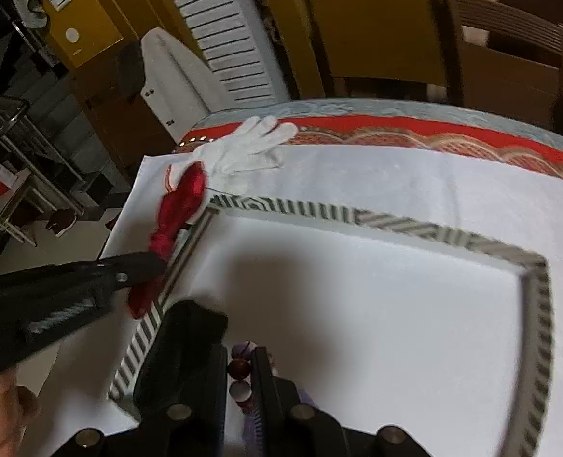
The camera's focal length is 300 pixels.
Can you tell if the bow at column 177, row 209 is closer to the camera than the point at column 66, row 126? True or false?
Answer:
True
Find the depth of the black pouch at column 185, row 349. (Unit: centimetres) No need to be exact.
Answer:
20 centimetres
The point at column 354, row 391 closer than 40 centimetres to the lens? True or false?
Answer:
True
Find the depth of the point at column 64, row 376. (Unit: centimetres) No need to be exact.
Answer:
25 centimetres
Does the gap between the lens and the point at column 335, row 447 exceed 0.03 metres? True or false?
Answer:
True
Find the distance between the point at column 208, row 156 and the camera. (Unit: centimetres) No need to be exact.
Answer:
40 centimetres
